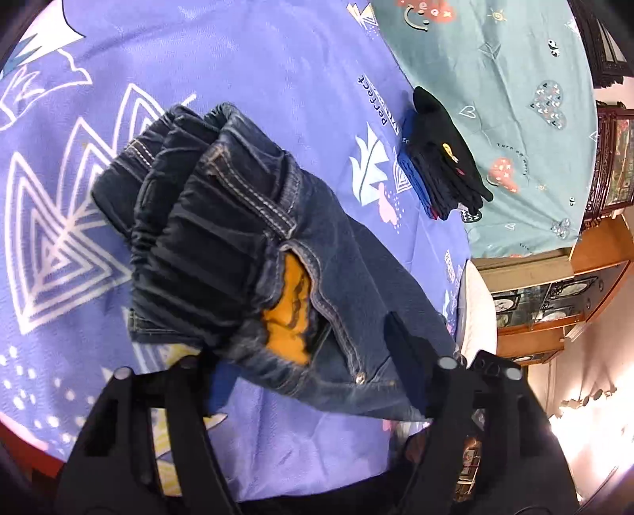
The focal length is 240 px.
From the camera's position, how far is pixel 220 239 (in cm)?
9.5

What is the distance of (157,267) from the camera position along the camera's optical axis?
86mm

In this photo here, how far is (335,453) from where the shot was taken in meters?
0.185

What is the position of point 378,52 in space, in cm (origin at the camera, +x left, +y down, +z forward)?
(-13.7, -44.6, 39.4)

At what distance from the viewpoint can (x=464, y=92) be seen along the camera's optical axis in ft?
1.488

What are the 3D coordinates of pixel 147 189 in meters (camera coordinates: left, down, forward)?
(0.076, -0.028, 0.088)

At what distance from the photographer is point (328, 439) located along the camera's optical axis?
181mm

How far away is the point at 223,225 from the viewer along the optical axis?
96 millimetres

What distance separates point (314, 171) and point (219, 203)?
0.551 feet

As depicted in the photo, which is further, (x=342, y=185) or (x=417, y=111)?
(x=417, y=111)

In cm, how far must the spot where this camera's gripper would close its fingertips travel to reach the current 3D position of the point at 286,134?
17.7

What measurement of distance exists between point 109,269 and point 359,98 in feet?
1.285

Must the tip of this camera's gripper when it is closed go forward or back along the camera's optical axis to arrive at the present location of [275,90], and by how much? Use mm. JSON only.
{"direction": "forward", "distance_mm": 81}

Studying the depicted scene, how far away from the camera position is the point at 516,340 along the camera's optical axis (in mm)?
1699

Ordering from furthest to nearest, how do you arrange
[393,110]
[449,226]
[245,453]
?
[449,226] > [393,110] > [245,453]

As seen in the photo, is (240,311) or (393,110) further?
(393,110)

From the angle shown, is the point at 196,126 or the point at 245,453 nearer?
the point at 196,126

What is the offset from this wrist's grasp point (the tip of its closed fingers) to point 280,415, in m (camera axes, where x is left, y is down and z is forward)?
(0.027, 0.090, 0.024)

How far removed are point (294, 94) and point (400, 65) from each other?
1.491 feet

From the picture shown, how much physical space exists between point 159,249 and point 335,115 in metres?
0.286

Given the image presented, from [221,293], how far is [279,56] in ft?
0.896

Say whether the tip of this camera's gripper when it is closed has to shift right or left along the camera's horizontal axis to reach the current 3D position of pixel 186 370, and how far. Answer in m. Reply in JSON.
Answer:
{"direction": "left", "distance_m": 0.047}

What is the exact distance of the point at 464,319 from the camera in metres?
0.766

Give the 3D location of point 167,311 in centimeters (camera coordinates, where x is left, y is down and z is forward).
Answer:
(6.3, 2.5, 8.7)

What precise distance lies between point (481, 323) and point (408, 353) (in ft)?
3.006

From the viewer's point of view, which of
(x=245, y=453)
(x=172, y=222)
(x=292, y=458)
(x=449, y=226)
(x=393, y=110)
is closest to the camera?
(x=172, y=222)

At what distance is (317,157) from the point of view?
0.833ft
